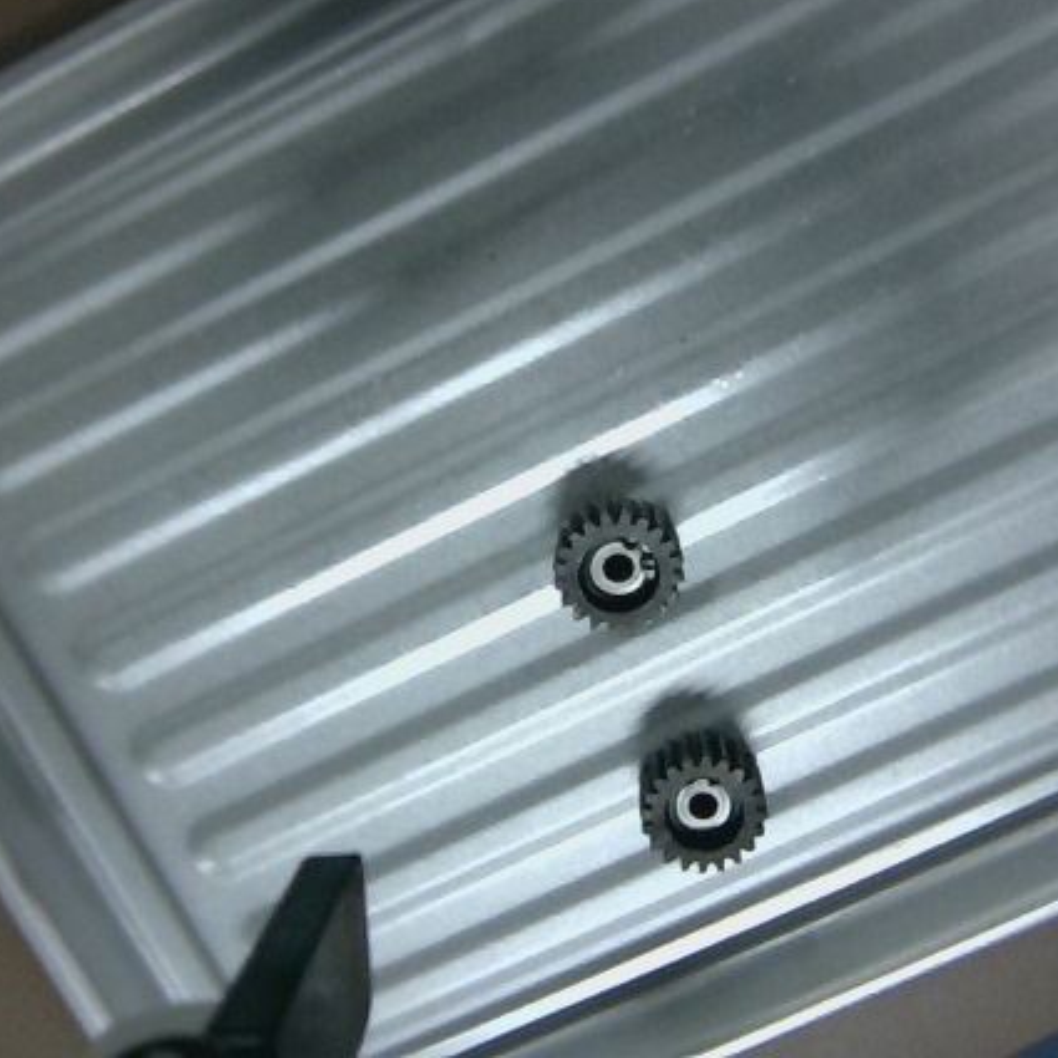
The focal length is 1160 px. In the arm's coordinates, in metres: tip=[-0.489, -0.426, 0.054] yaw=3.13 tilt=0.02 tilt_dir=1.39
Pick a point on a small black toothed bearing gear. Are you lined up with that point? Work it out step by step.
Small black toothed bearing gear: at (705, 807)
Where the gripper would land: (694, 764)
Error right in the image: about 0.002 m
Error up in the image: about -0.008 m
Image right, in the arm's axes = (cos(yaw), sin(yaw)) = (cos(3.13), sin(3.13)) = (-1.000, 0.012)
Image up, in the arm's axes = (-sin(yaw), cos(yaw)) = (-0.012, -1.000)
Move = error right * image right + error up * image up = 0.002 * (-1.000, 0.012) + (-0.008) * (-0.012, -1.000) = (-0.002, 0.008) m
New position = tip + move = (-0.489, -0.426) + (-0.002, 0.008) = (-0.491, -0.418) m
Distance to move = sqrt((-0.002)^2 + 0.008^2) = 0.008 m
Lined up (within 0.02 m)? 0.008 < 0.02, so yes
